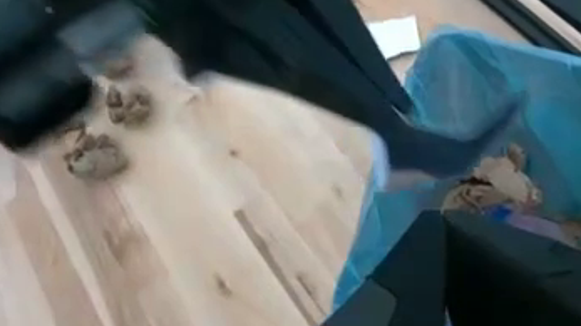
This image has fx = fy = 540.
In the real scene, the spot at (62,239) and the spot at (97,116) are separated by 15.4 centimetres, point to point.
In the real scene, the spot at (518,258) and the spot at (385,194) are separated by 24.3 centimetres, point to point.
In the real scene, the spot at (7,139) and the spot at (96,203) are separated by 52.6 centimetres, point to point.
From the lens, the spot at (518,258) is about 6.9 centimetres away.
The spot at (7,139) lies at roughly 17.8 centimetres from the camera.
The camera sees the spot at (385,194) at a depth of 31.1 centimetres.
